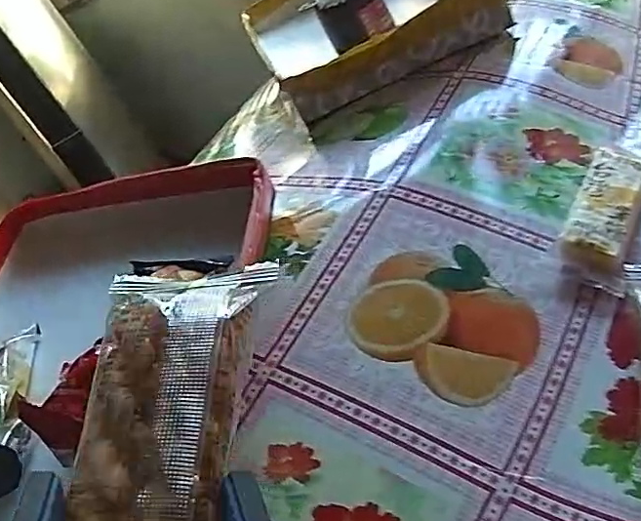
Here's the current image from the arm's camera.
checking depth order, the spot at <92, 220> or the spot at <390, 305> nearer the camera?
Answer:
The spot at <390, 305> is nearer the lens.
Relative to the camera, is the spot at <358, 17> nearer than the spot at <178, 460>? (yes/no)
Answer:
no
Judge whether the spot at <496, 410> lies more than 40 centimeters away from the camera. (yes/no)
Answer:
no
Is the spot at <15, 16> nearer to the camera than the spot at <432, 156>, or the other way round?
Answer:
Going with the spot at <432, 156>.
